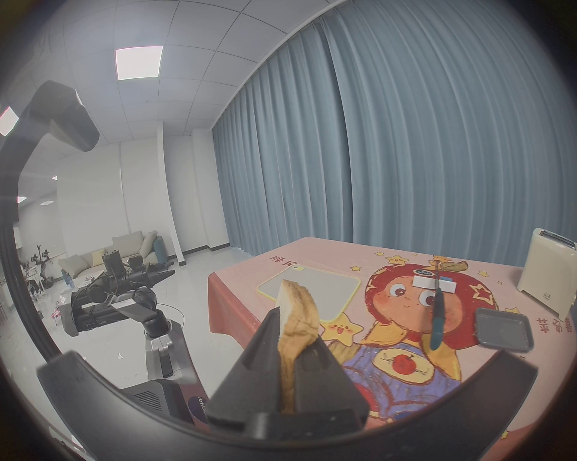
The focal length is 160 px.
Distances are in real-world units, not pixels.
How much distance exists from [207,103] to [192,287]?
3052mm

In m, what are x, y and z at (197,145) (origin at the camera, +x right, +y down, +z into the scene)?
(-2.089, -1.964, 3.002)

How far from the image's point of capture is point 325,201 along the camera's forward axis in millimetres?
1305

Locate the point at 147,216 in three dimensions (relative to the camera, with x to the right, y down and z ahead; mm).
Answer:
(-2935, -298, 2563)

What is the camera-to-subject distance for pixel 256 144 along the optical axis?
191.3 cm

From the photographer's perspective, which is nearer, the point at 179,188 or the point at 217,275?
the point at 217,275

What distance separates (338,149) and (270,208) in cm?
115.4

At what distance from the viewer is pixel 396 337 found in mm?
207

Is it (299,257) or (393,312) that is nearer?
(393,312)

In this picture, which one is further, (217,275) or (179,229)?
(179,229)

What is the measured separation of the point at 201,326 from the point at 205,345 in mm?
262

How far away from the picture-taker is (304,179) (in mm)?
1467

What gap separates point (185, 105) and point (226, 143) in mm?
1043

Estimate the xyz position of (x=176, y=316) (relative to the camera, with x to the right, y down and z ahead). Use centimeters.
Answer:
(-116.9, 89.5, 128.4)

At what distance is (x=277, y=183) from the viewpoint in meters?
1.782

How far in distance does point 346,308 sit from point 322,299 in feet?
0.206

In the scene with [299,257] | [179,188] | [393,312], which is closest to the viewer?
[393,312]

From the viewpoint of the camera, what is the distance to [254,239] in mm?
2561

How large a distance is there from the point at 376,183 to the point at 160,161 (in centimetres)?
334.3

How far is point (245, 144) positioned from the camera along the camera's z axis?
210.8 centimetres

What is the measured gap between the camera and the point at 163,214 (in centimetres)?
276.7

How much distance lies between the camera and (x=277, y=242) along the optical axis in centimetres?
206.9

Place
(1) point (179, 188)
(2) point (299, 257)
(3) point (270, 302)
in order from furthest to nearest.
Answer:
(1) point (179, 188)
(2) point (299, 257)
(3) point (270, 302)
